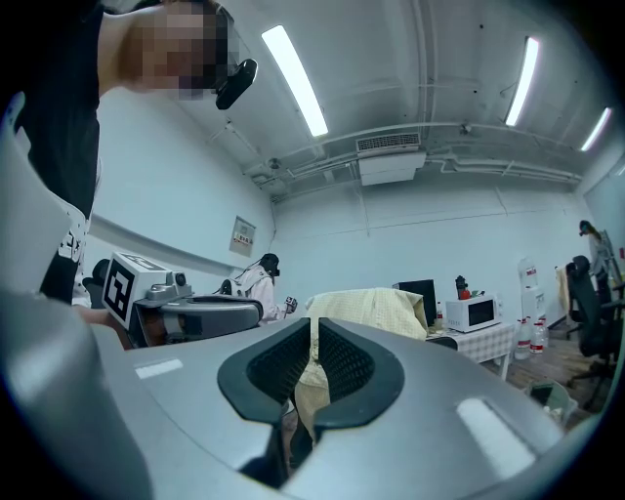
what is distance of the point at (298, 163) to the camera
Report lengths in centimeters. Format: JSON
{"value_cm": 244.5}
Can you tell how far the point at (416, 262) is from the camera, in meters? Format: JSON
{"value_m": 1.886}
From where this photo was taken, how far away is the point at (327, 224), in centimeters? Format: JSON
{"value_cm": 259.6}
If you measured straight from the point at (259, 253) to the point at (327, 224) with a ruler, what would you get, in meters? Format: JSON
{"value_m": 1.348}
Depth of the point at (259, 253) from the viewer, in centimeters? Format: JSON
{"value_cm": 260.8}
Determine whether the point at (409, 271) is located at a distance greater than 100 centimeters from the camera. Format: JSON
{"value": true}
